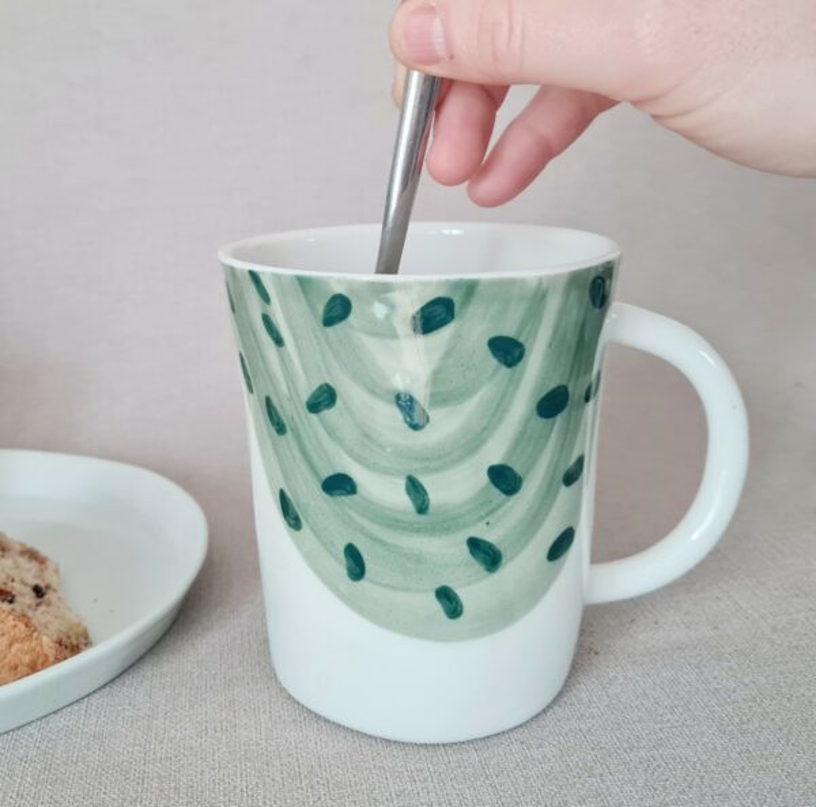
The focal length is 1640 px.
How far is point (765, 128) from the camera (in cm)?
35.7
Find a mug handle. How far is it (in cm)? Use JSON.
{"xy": [717, 456], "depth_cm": 37.1}
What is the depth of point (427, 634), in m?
0.35
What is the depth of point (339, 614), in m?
0.36
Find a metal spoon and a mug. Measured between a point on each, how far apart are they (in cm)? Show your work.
Metal spoon: at (405, 165), depth ≈ 36.4 cm
Mug: at (448, 464), depth ≈ 34.1 cm
Offset in the image plane ≈ 6.6 cm
Depth offset = 36.4 - 34.1 = 2.3 cm
Distance = sqrt(offset in the image plane^2 + depth offset^2) = sqrt(6.6^2 + 2.3^2) = 7.0 cm
